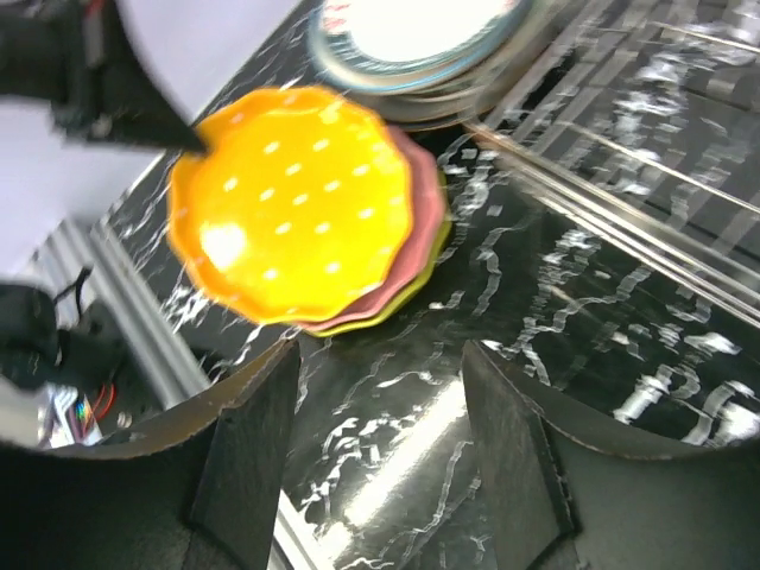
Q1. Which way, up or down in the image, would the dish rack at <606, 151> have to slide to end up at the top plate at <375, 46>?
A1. up

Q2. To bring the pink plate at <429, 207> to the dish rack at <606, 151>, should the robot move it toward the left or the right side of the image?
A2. right

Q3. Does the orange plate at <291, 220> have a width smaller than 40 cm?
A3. yes

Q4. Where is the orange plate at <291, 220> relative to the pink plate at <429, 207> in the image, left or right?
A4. left

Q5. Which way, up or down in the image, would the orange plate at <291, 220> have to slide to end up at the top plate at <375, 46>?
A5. up

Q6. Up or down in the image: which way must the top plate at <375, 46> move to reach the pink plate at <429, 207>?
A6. down

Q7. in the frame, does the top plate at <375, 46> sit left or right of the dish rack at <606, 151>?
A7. left

